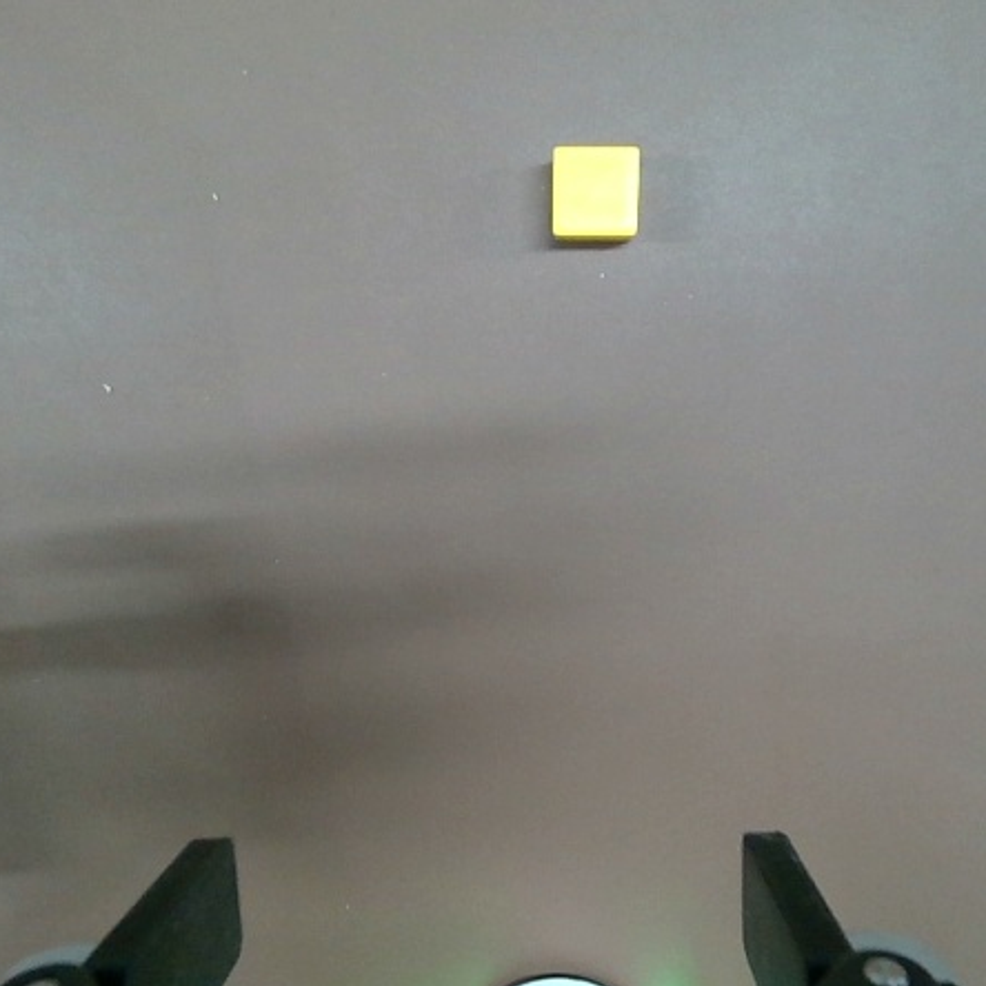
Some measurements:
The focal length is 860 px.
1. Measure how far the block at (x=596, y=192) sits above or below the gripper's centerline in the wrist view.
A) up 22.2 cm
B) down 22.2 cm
A) up 22.2 cm
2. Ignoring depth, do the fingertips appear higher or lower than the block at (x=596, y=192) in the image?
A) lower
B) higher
A) lower
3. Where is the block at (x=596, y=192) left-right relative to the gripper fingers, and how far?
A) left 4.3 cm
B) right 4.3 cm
B) right 4.3 cm
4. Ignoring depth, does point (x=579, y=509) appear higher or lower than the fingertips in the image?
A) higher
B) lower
A) higher
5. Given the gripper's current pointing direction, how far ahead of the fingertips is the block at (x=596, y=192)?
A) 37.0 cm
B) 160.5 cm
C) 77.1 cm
A) 37.0 cm
